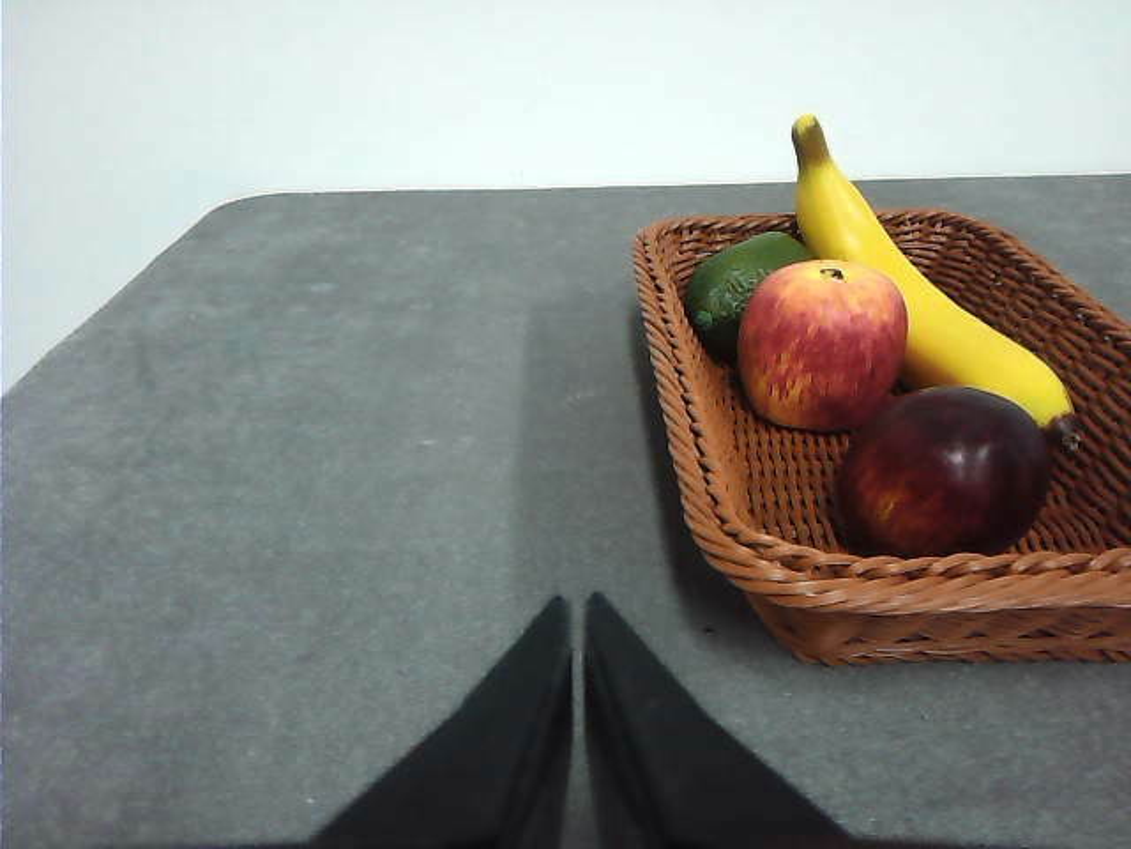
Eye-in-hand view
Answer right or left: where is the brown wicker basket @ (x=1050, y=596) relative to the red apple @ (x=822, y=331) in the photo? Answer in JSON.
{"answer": "right"}
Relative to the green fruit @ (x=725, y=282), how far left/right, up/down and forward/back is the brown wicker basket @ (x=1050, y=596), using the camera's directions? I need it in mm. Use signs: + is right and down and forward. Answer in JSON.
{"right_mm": 50, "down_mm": 112, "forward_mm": -180}
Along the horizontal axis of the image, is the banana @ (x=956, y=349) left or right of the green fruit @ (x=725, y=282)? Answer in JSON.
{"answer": "right"}
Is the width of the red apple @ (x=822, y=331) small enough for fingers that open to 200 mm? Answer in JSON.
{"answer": true}
